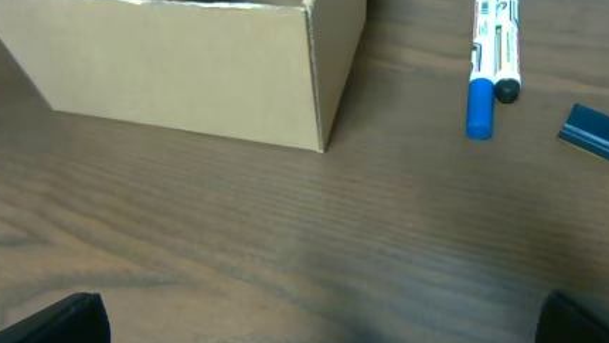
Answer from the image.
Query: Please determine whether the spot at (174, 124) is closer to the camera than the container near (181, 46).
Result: No.
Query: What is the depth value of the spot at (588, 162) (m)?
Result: ~0.250 metres.
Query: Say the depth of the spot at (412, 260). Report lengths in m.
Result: ~0.226 metres.
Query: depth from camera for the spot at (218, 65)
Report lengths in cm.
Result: ~23.6 centimetres.
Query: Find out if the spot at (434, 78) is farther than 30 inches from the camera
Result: No.
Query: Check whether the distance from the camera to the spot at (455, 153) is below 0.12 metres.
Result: No.
